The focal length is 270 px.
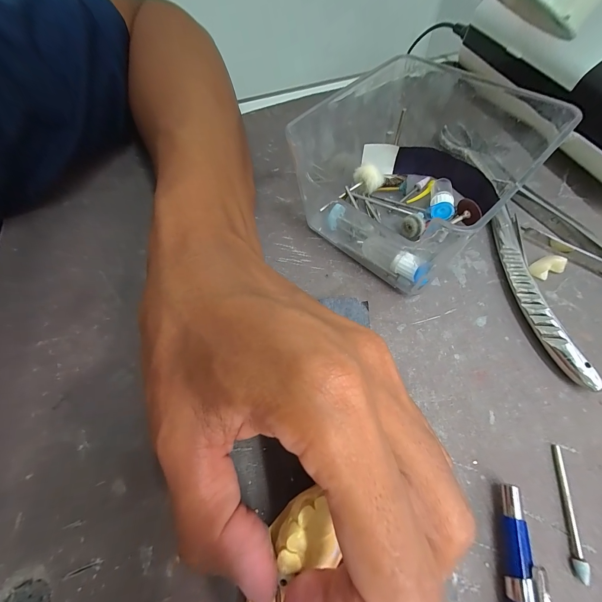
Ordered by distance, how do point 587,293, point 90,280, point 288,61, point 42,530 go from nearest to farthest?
point 42,530, point 587,293, point 90,280, point 288,61

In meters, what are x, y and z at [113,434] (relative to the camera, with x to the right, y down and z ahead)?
(-0.088, 0.062, 0.129)

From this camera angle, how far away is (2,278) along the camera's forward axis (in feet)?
0.57

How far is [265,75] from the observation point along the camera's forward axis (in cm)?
22.5

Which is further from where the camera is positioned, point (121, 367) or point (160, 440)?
point (121, 367)

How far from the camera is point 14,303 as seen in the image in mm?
168

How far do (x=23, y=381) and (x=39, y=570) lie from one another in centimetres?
8.5

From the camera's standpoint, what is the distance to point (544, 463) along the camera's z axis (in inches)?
4.40

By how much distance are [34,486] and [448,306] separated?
214 millimetres

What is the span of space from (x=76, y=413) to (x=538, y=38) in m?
0.35

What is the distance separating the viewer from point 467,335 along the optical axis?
0.14 m

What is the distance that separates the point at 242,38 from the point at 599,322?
24.4 cm

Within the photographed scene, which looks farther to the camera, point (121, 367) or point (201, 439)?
point (121, 367)

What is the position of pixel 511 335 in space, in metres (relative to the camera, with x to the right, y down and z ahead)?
(0.105, 0.017, 0.138)

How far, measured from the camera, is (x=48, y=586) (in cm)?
10.6

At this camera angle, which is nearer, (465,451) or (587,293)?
(465,451)

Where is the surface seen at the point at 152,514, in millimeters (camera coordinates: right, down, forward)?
(-61, 88, 113)

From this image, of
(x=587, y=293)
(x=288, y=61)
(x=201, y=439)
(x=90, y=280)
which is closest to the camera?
(x=201, y=439)

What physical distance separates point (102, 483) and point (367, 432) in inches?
4.99

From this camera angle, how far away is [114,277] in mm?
174

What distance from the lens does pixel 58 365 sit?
0.482 feet

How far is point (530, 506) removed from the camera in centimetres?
10.6

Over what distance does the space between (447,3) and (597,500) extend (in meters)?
0.58
